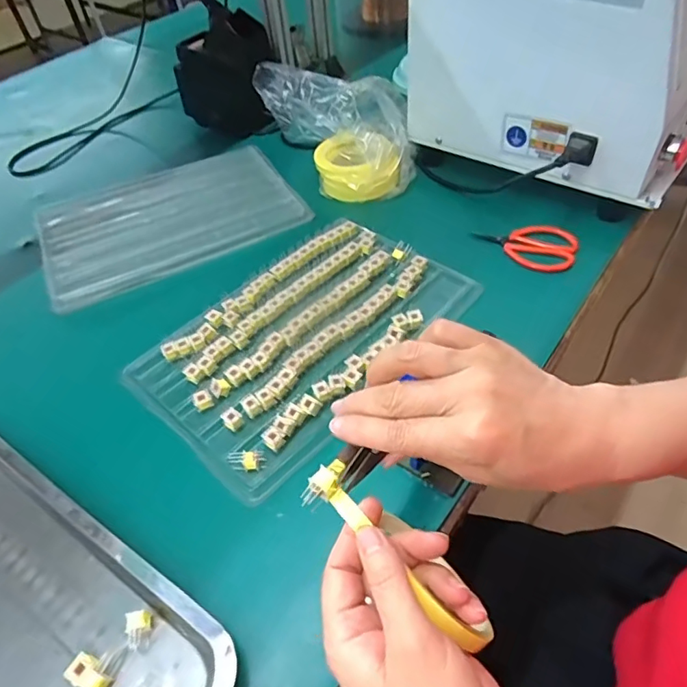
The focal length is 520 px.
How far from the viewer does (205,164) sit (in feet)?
2.526

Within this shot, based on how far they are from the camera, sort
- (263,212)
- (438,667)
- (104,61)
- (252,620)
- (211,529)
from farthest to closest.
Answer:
1. (104,61)
2. (263,212)
3. (211,529)
4. (252,620)
5. (438,667)

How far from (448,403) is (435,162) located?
515 mm

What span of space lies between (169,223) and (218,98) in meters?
0.269

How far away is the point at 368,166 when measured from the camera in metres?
0.646

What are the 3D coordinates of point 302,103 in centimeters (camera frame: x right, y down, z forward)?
(-5.7, -33.0, 71.8)

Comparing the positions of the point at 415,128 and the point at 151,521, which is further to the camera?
the point at 415,128

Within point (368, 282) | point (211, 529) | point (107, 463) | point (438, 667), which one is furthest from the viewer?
point (368, 282)

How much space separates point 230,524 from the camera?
414mm

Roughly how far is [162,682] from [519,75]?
646mm

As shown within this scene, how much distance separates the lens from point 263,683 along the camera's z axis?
33.9cm

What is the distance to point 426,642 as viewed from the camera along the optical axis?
23.3 centimetres

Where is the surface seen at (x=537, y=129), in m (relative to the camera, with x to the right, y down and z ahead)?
(0.217, -0.239, 0.585)

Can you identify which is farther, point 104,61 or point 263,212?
point 104,61

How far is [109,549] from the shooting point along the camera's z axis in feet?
1.259

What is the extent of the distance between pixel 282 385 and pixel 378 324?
12.2cm

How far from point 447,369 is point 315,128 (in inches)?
22.18

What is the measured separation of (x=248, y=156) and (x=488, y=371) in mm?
611

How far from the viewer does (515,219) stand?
0.668 metres

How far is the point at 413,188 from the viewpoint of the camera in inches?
27.96

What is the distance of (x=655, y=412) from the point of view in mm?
277

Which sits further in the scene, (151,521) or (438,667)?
(151,521)

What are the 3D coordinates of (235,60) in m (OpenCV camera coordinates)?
(-0.166, -0.432, 0.798)
